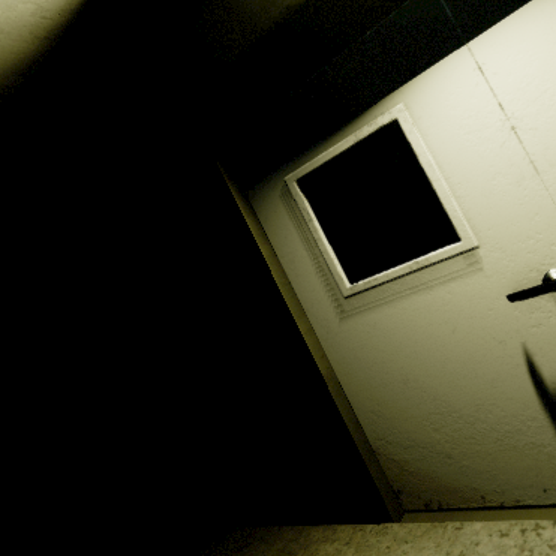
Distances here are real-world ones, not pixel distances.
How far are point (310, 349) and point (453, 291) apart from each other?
921mm

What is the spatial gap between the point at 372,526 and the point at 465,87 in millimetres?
2532

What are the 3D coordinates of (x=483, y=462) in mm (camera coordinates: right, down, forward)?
(1075, 938, 2672)

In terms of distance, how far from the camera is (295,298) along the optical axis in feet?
9.88

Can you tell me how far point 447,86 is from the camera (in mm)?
2141

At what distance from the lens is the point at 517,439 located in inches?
99.4

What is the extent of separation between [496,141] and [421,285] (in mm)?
807

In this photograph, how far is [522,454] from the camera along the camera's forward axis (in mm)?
2538

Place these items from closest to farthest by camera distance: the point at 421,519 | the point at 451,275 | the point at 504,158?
1. the point at 504,158
2. the point at 451,275
3. the point at 421,519

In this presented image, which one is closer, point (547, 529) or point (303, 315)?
point (547, 529)

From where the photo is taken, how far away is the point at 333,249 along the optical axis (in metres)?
2.79

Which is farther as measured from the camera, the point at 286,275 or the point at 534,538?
the point at 286,275

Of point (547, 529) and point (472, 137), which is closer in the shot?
point (472, 137)

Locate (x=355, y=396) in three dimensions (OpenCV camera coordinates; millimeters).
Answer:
(468, 685, 3008)

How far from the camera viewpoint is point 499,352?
2.43 metres

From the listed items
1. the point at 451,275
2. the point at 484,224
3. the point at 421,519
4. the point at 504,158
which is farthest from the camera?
the point at 421,519

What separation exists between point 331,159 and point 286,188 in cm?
34

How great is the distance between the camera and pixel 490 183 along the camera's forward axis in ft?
7.16

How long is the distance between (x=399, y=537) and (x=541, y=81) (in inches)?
96.6

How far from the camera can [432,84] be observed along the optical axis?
218 cm

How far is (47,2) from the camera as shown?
2.44 m

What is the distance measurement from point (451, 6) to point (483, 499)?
250cm

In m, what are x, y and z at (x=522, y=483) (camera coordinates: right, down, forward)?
(1.23, 1.01, 2.59)
